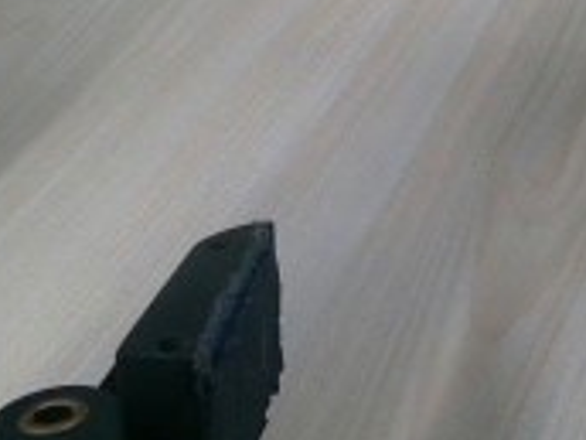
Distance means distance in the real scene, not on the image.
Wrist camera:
need distance pixel (461, 175) to pixel (485, 366) Answer: 0.057 m
Compute the depth of pixel (124, 271) in camera coordinates. Answer: 0.183 m
Let me check the distance from pixel (80, 196) to pixel (124, 271). Answer: 0.028 m
what is distance of pixel (567, 182) to the camera Answer: 0.193 m
Give the depth of pixel (80, 196) relative to the camera. Answer: 0.199 m
Camera distance of pixel (461, 175)? Answer: 0.196 m
What is the depth value of pixel (120, 196)? Answer: 0.198 m
